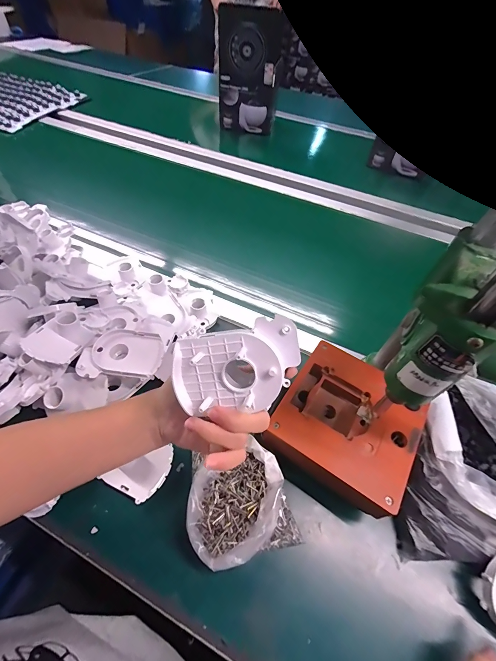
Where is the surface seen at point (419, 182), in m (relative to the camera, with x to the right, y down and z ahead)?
(0.486, -0.421, 0.859)

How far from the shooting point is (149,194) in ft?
3.535

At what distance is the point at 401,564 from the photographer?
1.103 feet

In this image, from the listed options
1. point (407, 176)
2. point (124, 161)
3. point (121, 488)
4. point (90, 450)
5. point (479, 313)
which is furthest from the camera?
point (124, 161)

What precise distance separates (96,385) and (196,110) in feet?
6.069

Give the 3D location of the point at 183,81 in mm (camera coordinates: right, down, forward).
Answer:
(-332, -1277, 1511)

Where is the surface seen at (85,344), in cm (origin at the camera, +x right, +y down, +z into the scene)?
(-21.5, 1.8, 39.6)

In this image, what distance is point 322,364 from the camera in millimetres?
399

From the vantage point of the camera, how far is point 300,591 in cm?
32.5

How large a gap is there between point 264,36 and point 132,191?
60.1cm

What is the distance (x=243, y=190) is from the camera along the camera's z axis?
1066 millimetres

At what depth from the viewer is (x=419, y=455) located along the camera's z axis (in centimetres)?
35.0

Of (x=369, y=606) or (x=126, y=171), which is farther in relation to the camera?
(x=126, y=171)

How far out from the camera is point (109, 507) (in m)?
0.347

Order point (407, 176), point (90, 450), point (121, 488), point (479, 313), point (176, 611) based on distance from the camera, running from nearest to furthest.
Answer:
point (479, 313) < point (90, 450) < point (176, 611) < point (121, 488) < point (407, 176)

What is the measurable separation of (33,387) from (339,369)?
1.273 feet

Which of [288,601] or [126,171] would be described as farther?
[126,171]

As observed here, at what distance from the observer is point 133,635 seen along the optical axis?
34.3cm

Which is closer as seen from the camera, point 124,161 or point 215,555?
point 215,555

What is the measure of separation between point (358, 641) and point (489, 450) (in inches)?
10.64

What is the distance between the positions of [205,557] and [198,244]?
1115mm

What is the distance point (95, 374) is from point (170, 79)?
5.535 ft

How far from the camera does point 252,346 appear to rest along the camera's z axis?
22.4 cm
